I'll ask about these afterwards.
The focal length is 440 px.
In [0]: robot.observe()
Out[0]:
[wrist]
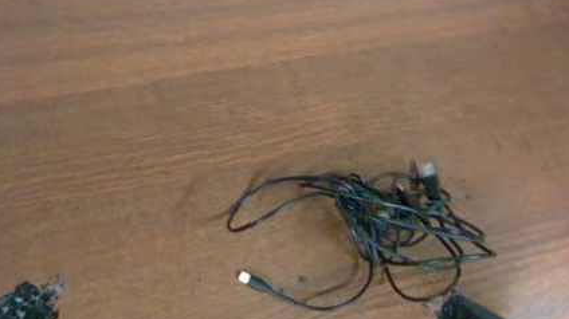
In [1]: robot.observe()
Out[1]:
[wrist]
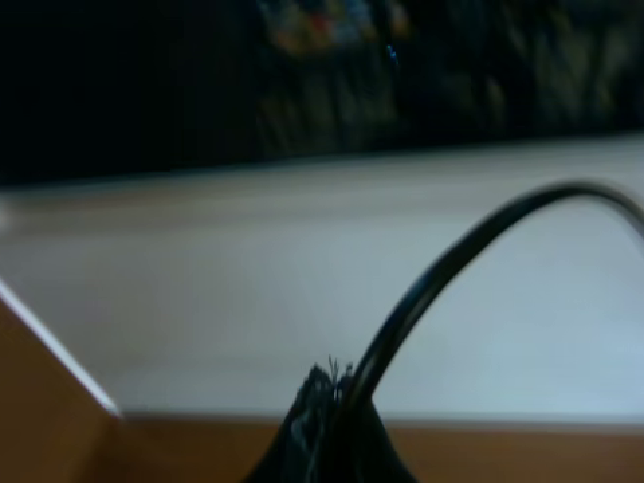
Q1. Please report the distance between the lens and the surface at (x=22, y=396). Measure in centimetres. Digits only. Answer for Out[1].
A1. 58.7

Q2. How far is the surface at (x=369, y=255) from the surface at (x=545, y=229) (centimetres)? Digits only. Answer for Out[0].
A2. 21.0

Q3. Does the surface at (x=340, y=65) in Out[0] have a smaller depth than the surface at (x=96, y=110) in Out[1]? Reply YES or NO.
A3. YES

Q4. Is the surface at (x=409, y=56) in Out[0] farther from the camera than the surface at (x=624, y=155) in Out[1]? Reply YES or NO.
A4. YES

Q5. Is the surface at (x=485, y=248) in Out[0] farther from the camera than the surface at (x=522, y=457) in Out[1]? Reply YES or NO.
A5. NO

